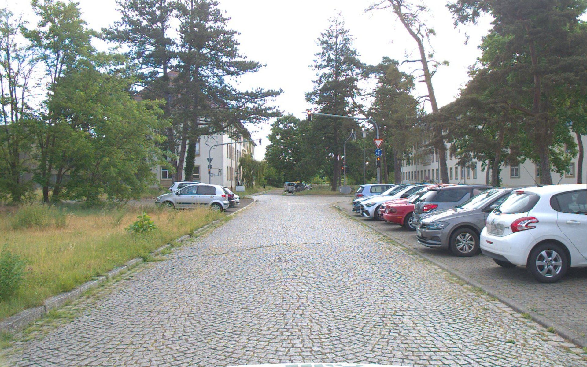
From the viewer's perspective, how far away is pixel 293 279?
791cm

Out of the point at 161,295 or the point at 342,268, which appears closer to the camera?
the point at 161,295

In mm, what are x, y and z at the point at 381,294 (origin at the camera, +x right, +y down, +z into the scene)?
(1154, 1502, 6841)

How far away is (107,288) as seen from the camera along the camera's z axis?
25.6ft

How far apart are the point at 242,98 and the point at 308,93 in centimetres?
2495

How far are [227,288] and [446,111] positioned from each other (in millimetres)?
22505

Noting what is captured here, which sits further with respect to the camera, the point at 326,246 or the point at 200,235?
the point at 200,235

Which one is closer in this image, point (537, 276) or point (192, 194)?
point (537, 276)

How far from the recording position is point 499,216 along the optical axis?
8567 mm

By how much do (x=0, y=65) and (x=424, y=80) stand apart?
3096cm

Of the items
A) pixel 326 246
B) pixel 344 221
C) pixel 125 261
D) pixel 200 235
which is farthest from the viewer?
pixel 344 221

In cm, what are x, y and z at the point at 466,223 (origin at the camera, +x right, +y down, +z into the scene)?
(364, 89, 1071)

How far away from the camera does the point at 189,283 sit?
7834 millimetres

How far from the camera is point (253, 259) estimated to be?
33.1ft

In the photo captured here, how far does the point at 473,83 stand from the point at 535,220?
21948 mm

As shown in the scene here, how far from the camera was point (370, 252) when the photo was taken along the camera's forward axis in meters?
11.1

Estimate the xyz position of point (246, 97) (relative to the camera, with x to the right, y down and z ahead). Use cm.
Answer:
(-500, -760, 4755)

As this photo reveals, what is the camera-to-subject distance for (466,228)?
10.8 metres

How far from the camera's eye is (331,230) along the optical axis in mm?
16196

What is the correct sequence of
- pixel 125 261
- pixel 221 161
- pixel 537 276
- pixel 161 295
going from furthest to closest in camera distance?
pixel 221 161 → pixel 125 261 → pixel 537 276 → pixel 161 295

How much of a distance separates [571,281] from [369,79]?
195 ft

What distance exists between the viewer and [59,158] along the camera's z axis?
23.3m

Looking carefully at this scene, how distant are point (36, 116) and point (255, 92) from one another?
2478cm
